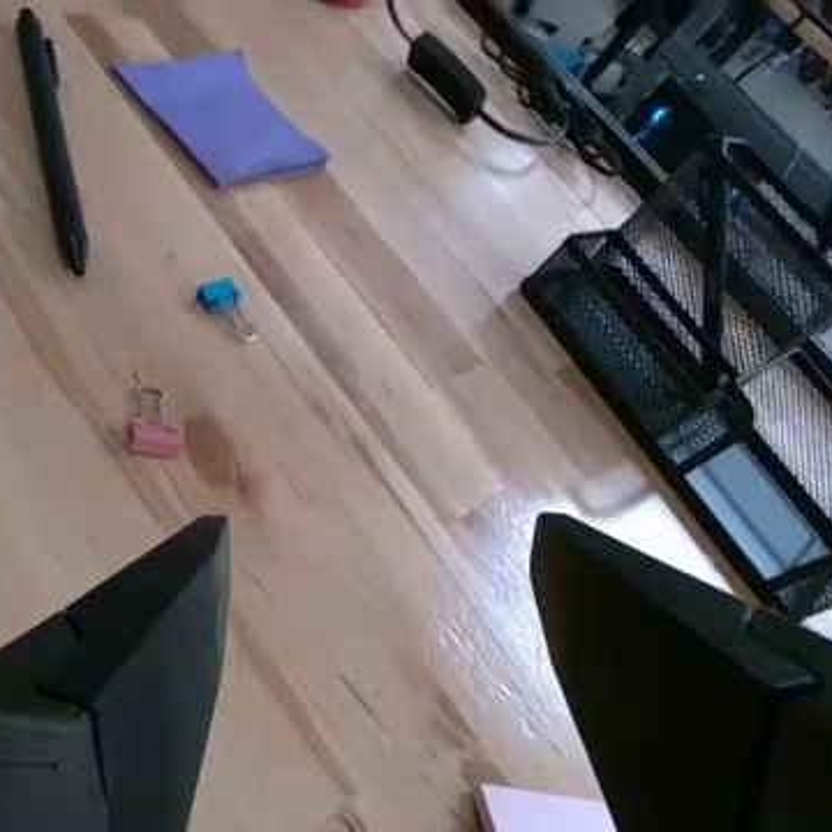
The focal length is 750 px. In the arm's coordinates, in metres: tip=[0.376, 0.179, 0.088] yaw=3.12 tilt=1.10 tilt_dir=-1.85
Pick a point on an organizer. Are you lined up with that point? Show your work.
Organizer: at (736, 405)
Where the gripper would land if lowered vertically: (178, 729)
Error right in the image ≈ 0.271 m
Error up in the image ≈ 0.194 m
Image right, in the arm's axes = (cos(yaw), sin(yaw)) = (cos(3.12), sin(3.12)) = (-1.000, 0.022)
Image up, in the arm's axes = (-sin(yaw), cos(yaw)) = (-0.022, -1.000)
Move = error right × image right + error up × image up = 0.271 × (-1.000, 0.022) + 0.194 × (-0.022, -1.000) = (-0.275, -0.188) m
Target = tip + move = (0.376, 0.179) + (-0.275, -0.188) = (0.101, -0.009) m
Length of the move = √((-0.275)² + (-0.188)²) = 0.333 m
Lined up (within 0.02 m)? 0.333 ≥ 0.02, so no
